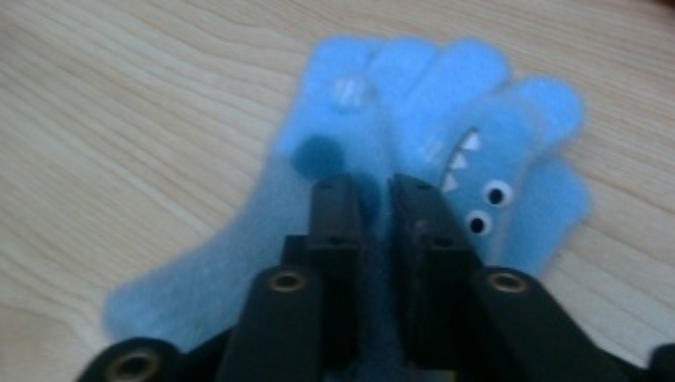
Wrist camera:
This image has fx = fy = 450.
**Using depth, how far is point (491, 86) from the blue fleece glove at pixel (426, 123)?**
2.2 centimetres

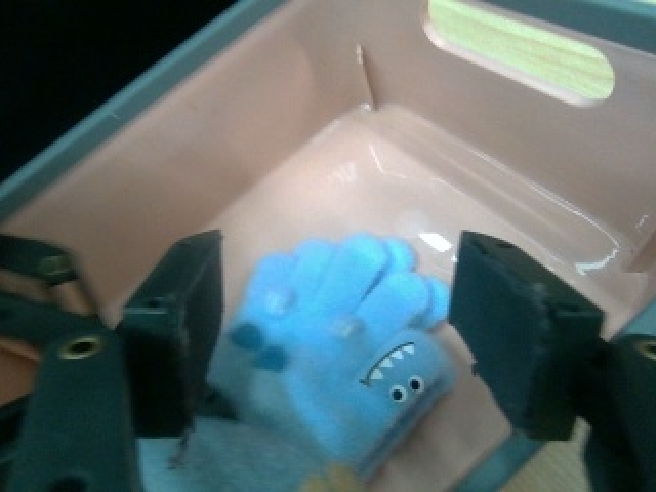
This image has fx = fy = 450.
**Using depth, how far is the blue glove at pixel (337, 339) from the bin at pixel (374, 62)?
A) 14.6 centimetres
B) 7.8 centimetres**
A

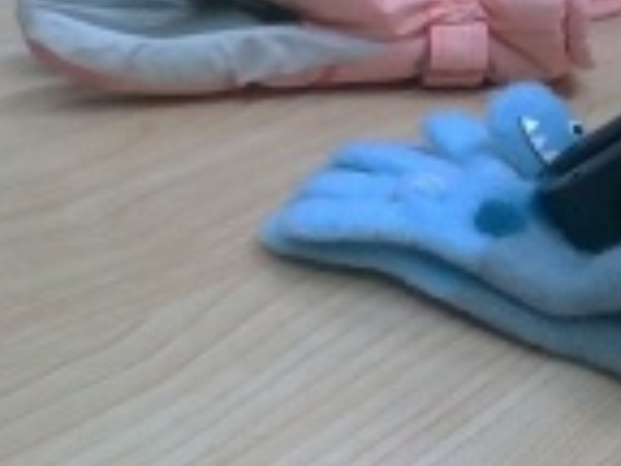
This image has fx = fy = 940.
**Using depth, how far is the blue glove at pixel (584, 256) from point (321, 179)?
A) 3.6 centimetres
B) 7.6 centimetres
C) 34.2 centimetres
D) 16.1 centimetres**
B

